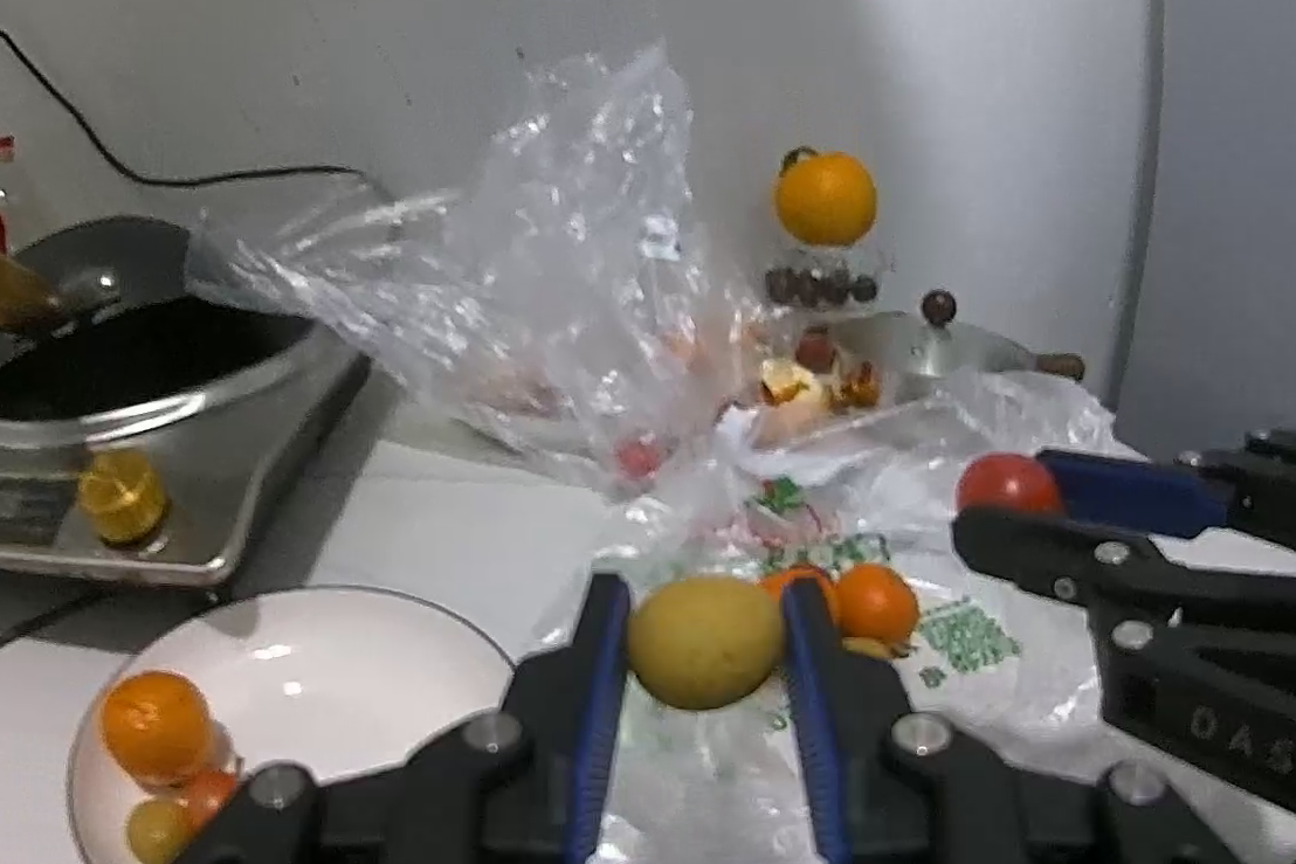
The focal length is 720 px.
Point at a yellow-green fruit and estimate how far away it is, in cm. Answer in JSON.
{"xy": [704, 641], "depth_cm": 10.5}
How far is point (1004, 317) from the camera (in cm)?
87.9
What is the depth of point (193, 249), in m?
0.391
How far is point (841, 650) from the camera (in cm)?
9.9
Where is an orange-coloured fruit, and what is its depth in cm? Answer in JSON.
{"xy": [824, 198], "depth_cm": 62.0}
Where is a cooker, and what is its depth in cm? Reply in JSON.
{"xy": [96, 483], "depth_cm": 21.6}
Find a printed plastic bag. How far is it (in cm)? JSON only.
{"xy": [960, 635], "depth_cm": 31.7}
